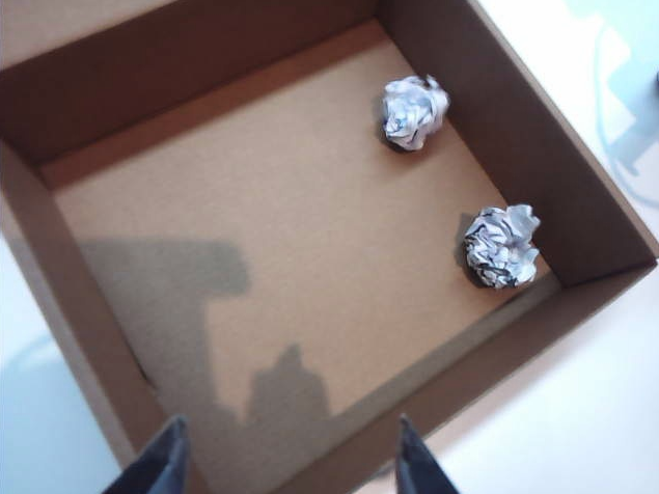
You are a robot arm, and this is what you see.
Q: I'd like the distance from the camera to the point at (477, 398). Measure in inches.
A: About 6.6in
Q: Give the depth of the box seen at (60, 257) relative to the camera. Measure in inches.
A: About 7.4in
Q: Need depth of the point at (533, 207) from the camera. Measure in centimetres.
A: About 23.5cm
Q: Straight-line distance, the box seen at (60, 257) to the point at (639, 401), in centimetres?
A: About 27.6cm
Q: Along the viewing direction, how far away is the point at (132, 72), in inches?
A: About 8.3in
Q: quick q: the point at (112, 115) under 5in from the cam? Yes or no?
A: No
